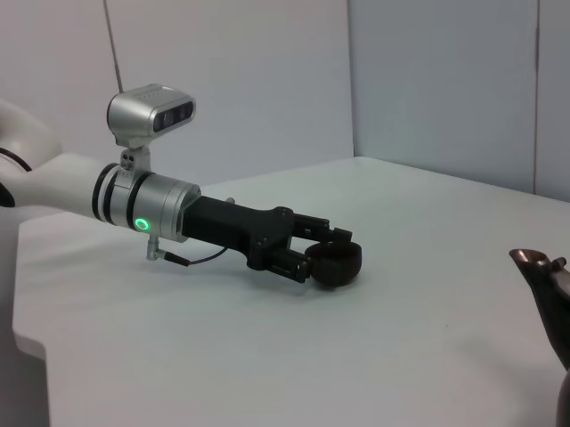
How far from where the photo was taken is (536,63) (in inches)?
25.29

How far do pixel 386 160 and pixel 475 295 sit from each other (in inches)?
20.81

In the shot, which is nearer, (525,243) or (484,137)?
(525,243)

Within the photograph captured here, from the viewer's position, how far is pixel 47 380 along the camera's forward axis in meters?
0.38

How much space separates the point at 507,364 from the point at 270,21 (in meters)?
0.69

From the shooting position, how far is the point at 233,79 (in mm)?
873

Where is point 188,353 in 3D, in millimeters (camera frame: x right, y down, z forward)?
(-74, 101, 392)

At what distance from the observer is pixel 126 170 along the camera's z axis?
0.49m

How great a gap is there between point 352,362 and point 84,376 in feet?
0.60

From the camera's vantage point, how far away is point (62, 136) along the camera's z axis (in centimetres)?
79.6

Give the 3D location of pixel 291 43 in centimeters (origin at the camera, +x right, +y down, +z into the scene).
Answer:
(0.1, -28.5, 89.9)

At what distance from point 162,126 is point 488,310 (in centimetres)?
30.7

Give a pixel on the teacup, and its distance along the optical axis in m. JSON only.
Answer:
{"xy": [337, 265], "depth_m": 0.463}

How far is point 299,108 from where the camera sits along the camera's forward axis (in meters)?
0.94

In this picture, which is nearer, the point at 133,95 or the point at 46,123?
the point at 133,95

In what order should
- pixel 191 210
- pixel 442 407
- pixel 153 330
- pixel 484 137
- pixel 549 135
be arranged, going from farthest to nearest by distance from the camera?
pixel 484 137, pixel 549 135, pixel 191 210, pixel 153 330, pixel 442 407

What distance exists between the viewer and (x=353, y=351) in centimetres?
37.4

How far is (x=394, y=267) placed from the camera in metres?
0.51
